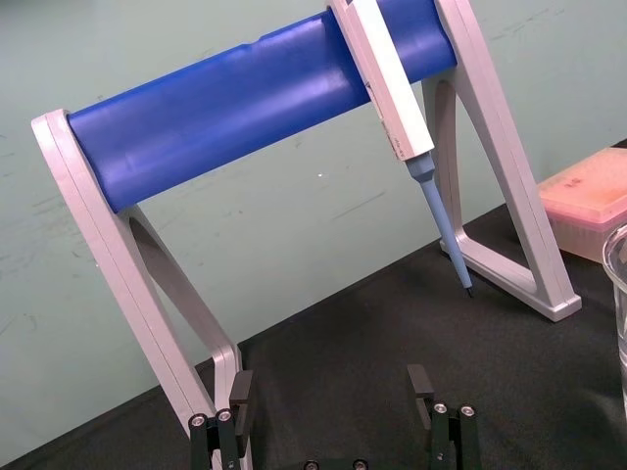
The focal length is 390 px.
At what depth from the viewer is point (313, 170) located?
669mm

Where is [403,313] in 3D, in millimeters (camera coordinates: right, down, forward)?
(79, 72, 357)

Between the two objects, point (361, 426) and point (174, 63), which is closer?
point (361, 426)

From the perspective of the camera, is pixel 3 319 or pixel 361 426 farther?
pixel 3 319

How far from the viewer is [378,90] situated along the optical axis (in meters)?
0.238

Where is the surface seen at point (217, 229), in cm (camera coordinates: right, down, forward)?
(-16.8, -1.0, 66.3)

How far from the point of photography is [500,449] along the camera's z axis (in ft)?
0.704

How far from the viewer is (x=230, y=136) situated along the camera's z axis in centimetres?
26.5

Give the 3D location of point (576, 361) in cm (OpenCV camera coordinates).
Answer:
(16.4, 8.0, 24.3)

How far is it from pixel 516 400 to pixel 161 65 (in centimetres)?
61.1

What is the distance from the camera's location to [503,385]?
252 millimetres

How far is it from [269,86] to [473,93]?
0.461ft

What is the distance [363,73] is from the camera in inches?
9.72

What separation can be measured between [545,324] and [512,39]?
24.85 inches

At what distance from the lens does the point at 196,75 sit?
0.859ft

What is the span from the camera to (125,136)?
0.263 meters

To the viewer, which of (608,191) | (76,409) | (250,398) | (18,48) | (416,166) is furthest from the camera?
(76,409)

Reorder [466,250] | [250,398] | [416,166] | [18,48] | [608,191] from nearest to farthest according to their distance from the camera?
[250,398] < [416,166] < [608,191] < [466,250] < [18,48]

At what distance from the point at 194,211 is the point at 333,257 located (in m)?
0.257

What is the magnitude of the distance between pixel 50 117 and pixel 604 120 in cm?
96.0

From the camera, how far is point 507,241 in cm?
37.8

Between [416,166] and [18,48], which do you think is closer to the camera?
[416,166]

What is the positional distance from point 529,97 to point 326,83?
64.7cm
